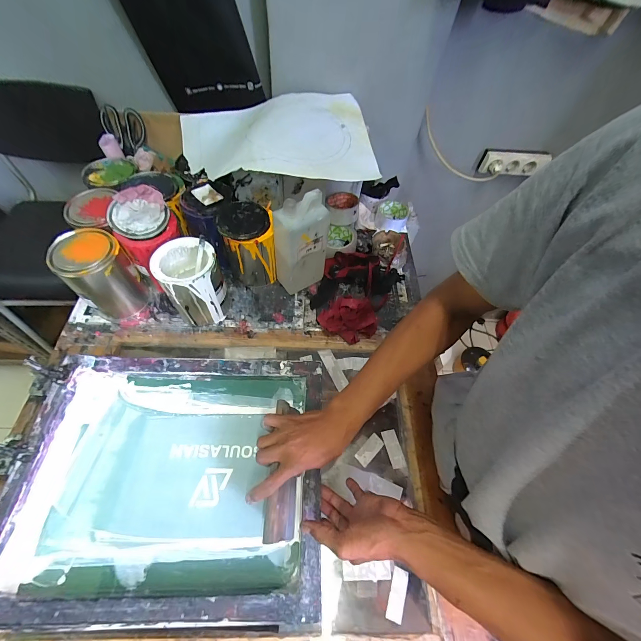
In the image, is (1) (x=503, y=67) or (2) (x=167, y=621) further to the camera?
(1) (x=503, y=67)

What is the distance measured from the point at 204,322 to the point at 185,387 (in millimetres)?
139

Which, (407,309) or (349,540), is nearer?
(349,540)

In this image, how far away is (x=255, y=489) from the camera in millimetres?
396

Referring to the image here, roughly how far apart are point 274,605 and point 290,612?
22 millimetres

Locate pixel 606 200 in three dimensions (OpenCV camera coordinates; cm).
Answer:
(19.6, -8.2, 20.3)

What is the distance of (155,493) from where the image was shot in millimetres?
456

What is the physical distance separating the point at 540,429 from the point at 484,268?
6.70 inches

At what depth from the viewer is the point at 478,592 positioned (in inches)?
11.78

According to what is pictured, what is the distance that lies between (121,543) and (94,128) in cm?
97.0

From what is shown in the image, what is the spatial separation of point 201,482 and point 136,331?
0.324 meters

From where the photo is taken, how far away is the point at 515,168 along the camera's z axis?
0.892 meters

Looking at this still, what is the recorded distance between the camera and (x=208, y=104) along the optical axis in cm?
73.2

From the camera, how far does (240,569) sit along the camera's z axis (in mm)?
416

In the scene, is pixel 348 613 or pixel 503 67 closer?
pixel 348 613

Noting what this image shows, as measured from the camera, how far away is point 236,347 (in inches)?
23.53

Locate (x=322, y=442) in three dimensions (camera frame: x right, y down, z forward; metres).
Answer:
(0.003, 0.166, 0.404)

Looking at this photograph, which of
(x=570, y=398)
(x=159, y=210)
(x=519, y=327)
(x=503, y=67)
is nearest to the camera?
(x=570, y=398)

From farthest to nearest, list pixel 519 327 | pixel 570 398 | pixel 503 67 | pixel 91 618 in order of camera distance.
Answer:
pixel 503 67 > pixel 91 618 > pixel 519 327 > pixel 570 398

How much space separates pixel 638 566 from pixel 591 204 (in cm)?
23.6

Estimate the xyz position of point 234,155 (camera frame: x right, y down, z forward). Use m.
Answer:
(-0.156, -0.300, 0.538)

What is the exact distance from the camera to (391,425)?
0.528 m

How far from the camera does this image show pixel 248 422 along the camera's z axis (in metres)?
0.519
